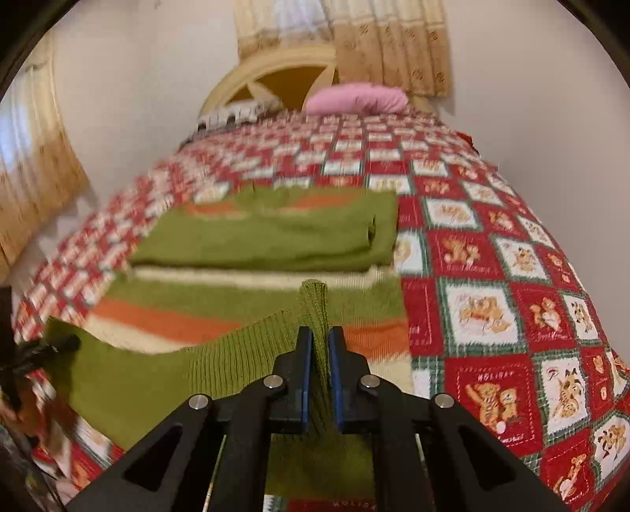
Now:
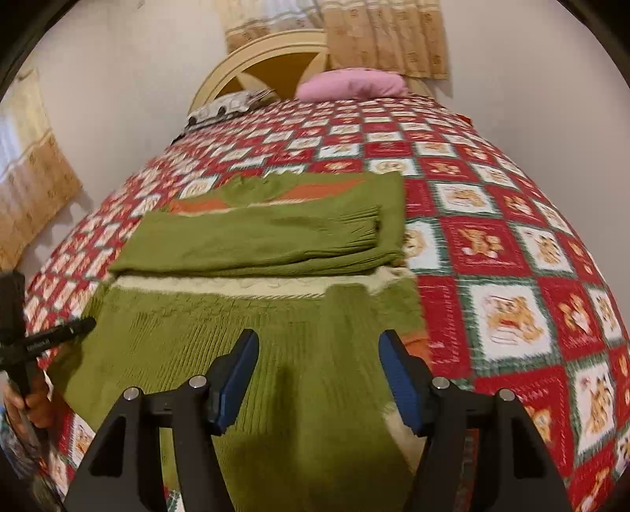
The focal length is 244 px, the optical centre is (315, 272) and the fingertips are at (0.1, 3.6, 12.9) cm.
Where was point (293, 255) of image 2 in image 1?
[300, 255]
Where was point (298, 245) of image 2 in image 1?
[304, 247]
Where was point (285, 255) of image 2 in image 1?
[293, 255]
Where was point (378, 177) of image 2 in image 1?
[375, 193]
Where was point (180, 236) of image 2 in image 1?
[197, 236]
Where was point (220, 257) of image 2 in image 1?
[235, 254]
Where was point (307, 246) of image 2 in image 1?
[311, 248]
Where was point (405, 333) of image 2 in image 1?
[388, 318]
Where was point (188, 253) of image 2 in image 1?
[206, 250]
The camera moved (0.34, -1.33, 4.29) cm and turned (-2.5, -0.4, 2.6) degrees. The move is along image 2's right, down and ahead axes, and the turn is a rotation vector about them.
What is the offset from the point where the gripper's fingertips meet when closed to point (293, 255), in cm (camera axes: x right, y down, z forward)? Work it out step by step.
In image 1: (300, 255)
Lens distortion: small
With the camera's turn undone = (300, 255) rotated by (2.5, 0.4, -2.6) degrees = (301, 245)
Disparity in y = 245 - 255 = -10 px
Pixels from centre = 245 - 272 = -27 px
Depth = (focal length * move down - pixels from centre * move ahead) / disparity = (244 * (-1.33) - (-27) * 4.29) / (-10) = (-324.52 - (-115.83)) / (-10) = -208.69 / (-10) = 20.9 cm
Right of the camera = (x - centre x) * depth / focal length = (293 - 315) * 20.9 / 244 = -1.9 cm
Down from the camera = (y - centre y) * depth / focal length = (255 - 272) * 20.9 / 244 = -1.5 cm
Offset = (right, down, depth) - fingertips = (-1.9, -1.5, 20.9) - (0.1, 3.6, 12.9) = (-2.0, -5.1, 8.0) cm
Between the fingers? no
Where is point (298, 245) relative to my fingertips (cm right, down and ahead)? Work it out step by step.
In image 1: (304, 247)
Lens distortion: small
With the camera's turn undone = (304, 247) rotated by (2.5, 0.4, -2.6) degrees = (304, 237)
Disparity in y = 237 - 245 = -8 px, too small to triangulate
Depth by eye ~ 22.0 cm
Right of the camera = (x - centre x) * depth / focal length = (298 - 315) * 22.0 / 244 = -1.5 cm
Down from the camera = (y - centre y) * depth / focal length = (245 - 272) * 22.0 / 244 = -2.4 cm
Offset = (right, down, depth) - fingertips = (-1.5, -2.4, 22.0) - (0.1, 3.6, 12.9) = (-1.6, -6.0, 9.1) cm
Between the fingers? no
